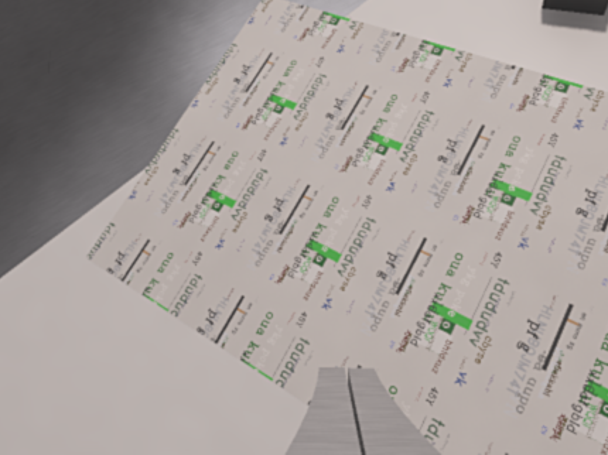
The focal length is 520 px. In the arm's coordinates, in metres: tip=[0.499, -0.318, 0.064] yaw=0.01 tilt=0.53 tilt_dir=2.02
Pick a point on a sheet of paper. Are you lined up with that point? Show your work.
Sheet of paper: at (413, 233)
Going straight down, the gripper lands at: (389, 399)
Gap right in the picture ≈ 0.017 m
Gap up in the picture ≈ 0.079 m
Picture right, in the arm's axes = (cos(yaw), sin(yaw)) = (cos(0.01), sin(0.01)) = (1.000, 0.010)
Picture up, in the arm's axes = (-sin(yaw), cos(yaw)) = (-0.010, 1.000)
Move = gap right × picture right + gap up × picture up = 0.017 × (1.000, 0.010) + 0.079 × (-0.010, 1.000) = (0.016, 0.079) m
New position = tip + move = (0.499, -0.318) + (0.016, 0.079) = (0.515, -0.239) m
Distance to move = √(0.016² + 0.079²) = 0.081 m
Lined up (within 0.02 m)? 0.081 ≥ 0.02, so no
